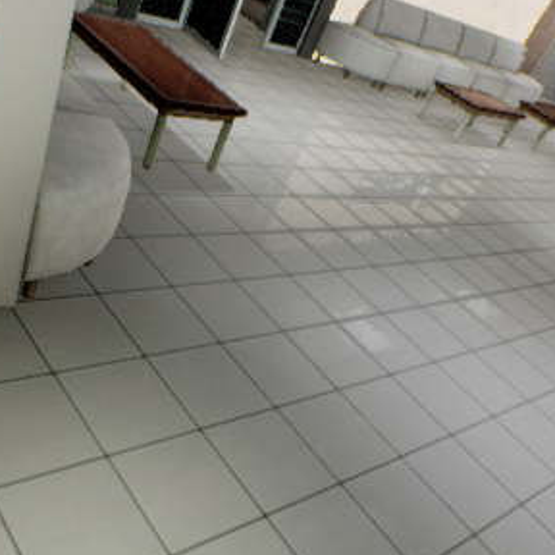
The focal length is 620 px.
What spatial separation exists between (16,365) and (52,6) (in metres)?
1.37

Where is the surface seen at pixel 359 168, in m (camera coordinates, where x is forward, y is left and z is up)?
(7.01, -0.80, 1.07)

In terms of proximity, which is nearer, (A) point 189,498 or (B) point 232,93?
(A) point 189,498

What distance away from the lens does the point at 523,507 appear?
129 inches

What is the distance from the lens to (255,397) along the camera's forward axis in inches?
121

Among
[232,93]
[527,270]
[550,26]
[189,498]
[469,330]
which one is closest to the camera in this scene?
[189,498]

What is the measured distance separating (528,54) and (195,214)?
1244cm

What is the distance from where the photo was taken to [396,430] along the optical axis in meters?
3.37

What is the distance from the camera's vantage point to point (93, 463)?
2291 millimetres

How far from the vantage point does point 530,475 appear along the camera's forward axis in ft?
11.7

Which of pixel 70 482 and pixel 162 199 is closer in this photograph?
pixel 70 482

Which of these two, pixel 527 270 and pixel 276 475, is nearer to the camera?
pixel 276 475

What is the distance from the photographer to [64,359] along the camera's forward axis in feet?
8.89

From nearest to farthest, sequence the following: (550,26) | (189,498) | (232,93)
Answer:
(189,498) → (232,93) → (550,26)

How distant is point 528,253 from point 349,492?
16.1 ft

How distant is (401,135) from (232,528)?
7.41 metres

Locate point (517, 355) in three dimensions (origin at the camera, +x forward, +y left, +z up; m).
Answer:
(4.82, -1.73, -0.62)

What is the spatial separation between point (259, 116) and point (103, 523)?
18.4 feet

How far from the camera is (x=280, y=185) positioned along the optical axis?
5649mm

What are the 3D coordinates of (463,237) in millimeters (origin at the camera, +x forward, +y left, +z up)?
(6542, -1764, 311)

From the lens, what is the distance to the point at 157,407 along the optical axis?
8.90 feet

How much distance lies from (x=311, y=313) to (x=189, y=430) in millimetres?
1547

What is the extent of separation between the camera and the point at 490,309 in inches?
210
